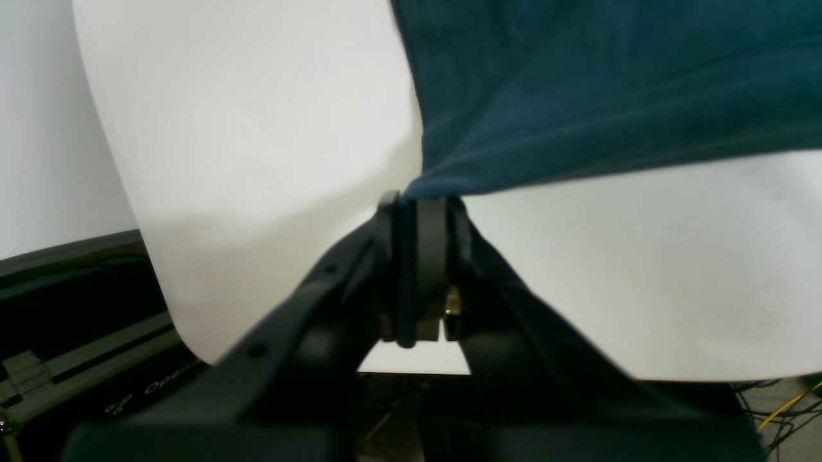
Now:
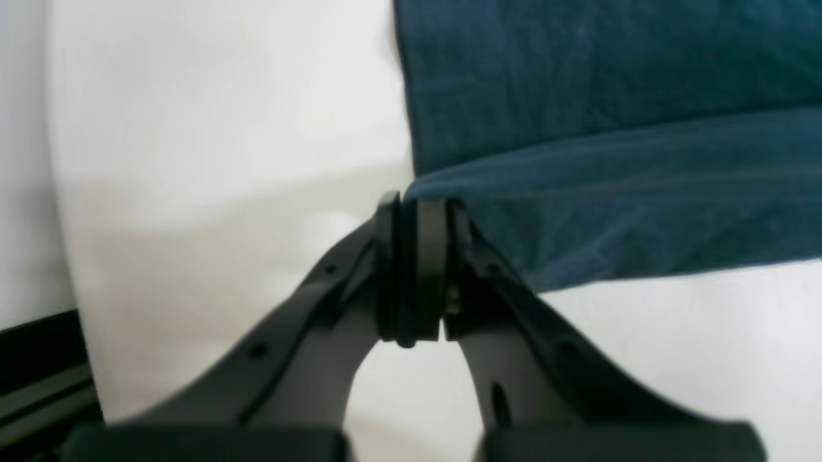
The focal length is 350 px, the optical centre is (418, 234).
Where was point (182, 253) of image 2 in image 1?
[194, 116]
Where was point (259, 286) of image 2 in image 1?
[257, 128]
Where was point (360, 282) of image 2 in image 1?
on the gripper
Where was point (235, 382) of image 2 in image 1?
on the gripper
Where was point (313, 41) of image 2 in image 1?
out of view
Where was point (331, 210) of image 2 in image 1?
[301, 32]
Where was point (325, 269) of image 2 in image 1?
on the gripper
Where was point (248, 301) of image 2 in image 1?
[250, 146]
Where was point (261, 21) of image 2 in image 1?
out of view
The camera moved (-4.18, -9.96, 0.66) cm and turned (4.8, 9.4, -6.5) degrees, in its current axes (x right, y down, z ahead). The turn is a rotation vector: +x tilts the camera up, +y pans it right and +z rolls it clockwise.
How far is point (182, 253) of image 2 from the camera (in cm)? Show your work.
Same point in image 1: (194, 116)
Lens distortion: small
Corrected for the turn = (194, 116) rotated by (-4.8, -9.4, 6.5) degrees = (127, 105)
Shift in y = 105 - 253 = -148 px
Pixels from centre = 105 - 234 = -129 px
Depth = (focal length * move down - pixels from centre * move ahead) / shift = (350 * (-9.96) - (-129) * 0.66) / (-148) = (-3486 - (-85.14)) / (-148) = -3400.86 / (-148) = 23.0 cm
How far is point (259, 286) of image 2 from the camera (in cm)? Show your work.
Same point in image 1: (257, 128)
Lens distortion: small
Corrected for the turn = (257, 128) rotated by (-4.8, -9.4, 6.5) degrees = (199, 129)
Shift in y = 129 - 286 = -157 px
Pixels from centre = 129 - 234 = -105 px
Depth = (focal length * move down - pixels from centre * move ahead) / shift = (350 * (-9.96) - (-105) * 0.66) / (-157) = (-3486 - (-69.3)) / (-157) = -3416.7 / (-157) = 21.8 cm
